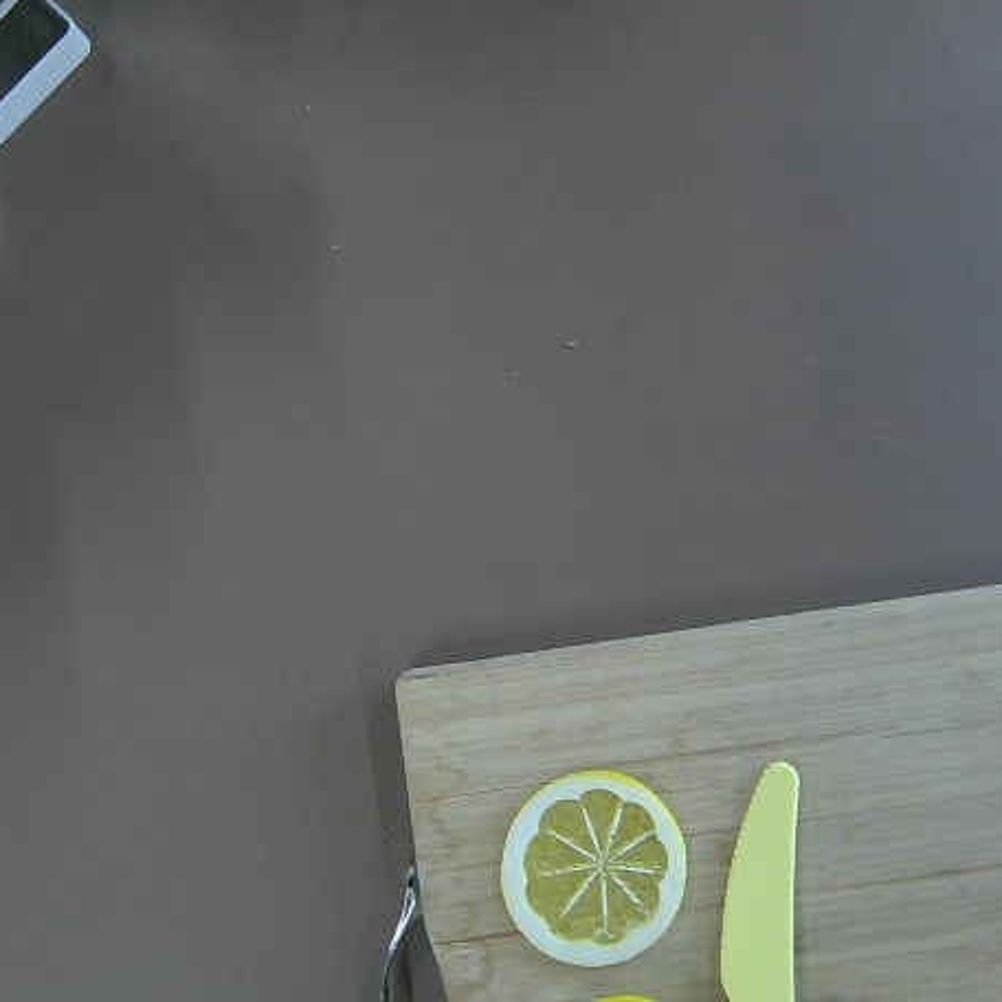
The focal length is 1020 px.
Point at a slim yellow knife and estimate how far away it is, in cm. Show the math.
Position in the image: (754, 948)
Endpoints: (727, 881), (791, 882)
Apparent size = sqrt((791 - 727)^2 + (882 - 881)^2) = 64 px
Real size: about 2.0 cm
Distance from the camera = focal length * real size / apparent size = 1020 * 2.0 / 64 = 31.9 cm
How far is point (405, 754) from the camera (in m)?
0.33
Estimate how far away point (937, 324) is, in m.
0.36
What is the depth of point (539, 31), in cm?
37.2
